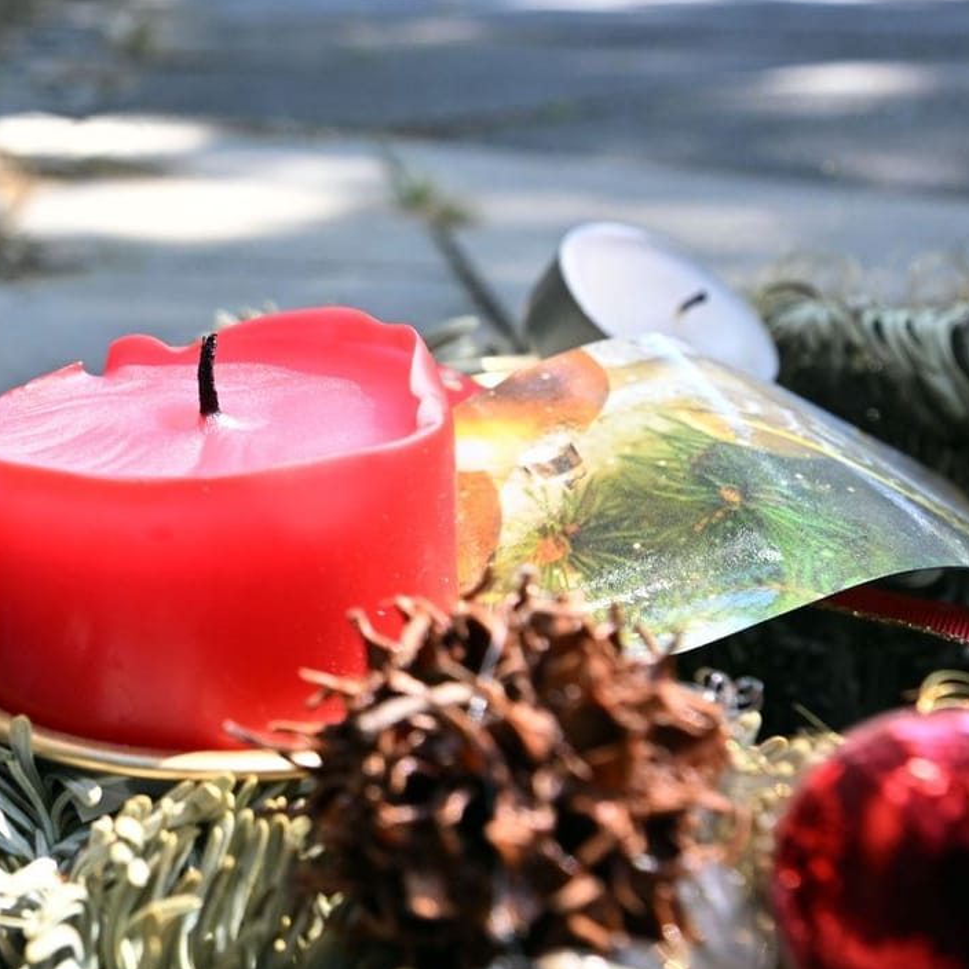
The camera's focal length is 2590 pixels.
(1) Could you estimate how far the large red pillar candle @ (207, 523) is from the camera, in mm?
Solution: I'd say 270mm.
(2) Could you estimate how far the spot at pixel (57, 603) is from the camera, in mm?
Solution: I'd say 277mm.
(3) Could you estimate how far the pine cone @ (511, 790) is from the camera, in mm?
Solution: I'd say 234mm.
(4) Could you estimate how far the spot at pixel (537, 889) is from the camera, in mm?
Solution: I'd say 233mm.
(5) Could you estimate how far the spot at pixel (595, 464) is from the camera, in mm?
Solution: I'd say 322mm.
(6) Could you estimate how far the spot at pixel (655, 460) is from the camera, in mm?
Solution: I'd say 320mm.
